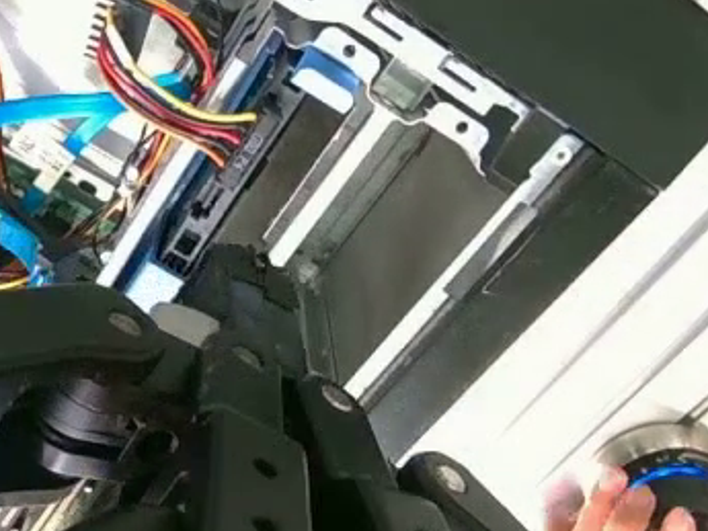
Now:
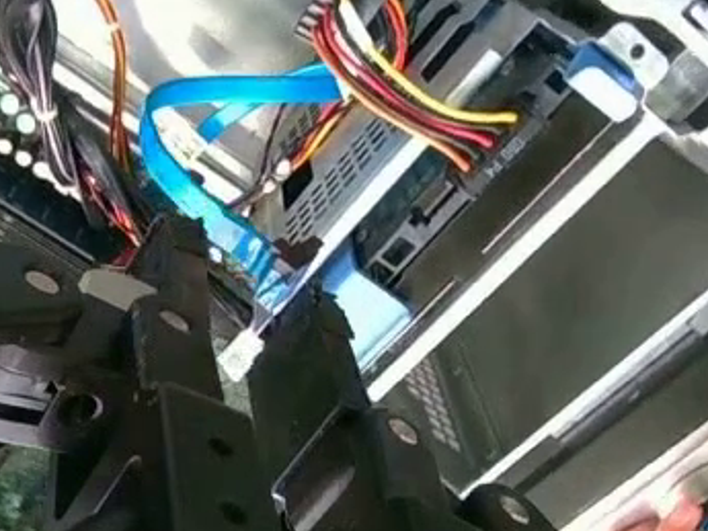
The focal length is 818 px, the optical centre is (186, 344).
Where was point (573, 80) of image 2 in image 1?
[297, 80]
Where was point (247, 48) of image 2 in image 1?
hidden
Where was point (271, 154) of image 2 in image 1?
[131, 162]
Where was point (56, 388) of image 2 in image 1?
moved
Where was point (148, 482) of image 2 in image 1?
on the gripper
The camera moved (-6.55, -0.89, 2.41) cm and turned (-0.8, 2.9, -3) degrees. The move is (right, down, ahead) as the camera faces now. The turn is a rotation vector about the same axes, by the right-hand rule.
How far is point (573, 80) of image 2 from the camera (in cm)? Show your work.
In image 1: (297, 80)
Lens distortion: small
With the camera's turn undone = (297, 80) rotated by (0.8, -2.9, 3) degrees = (269, 74)
Disparity in x = 269 − 573 = -304 px
Pixels from centre = 269 − 186 = 83 px
Depth = (focal length × move right − pixels from centre × move ahead) / disparity = (818 × (-6.55) − 83 × 2.41) / (-304) = (-5357.9 − 200.03) / (-304) = -5557.93 / (-304) = 18.3 cm
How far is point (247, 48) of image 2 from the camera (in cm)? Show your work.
In image 1: hidden, so can't triangulate
Depth by eye ≈ 33.3 cm
